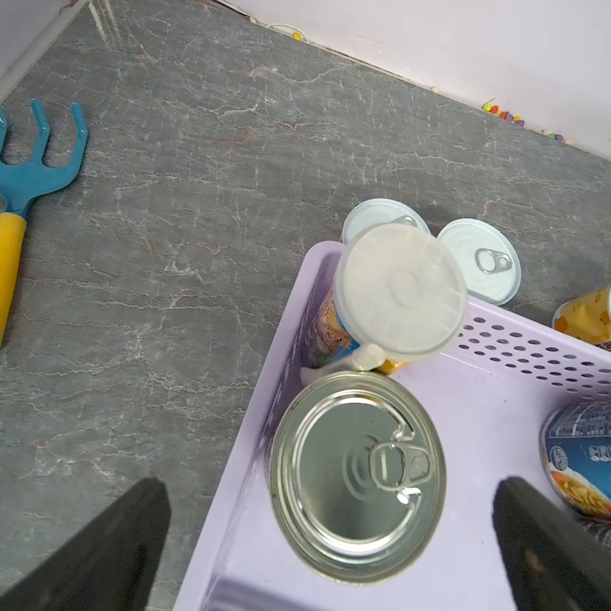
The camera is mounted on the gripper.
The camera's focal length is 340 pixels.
Question: Give a pixel on the plastic-lidded can, and its distance along the optical axis in millimeters.
Answer: (400, 296), 160 mm

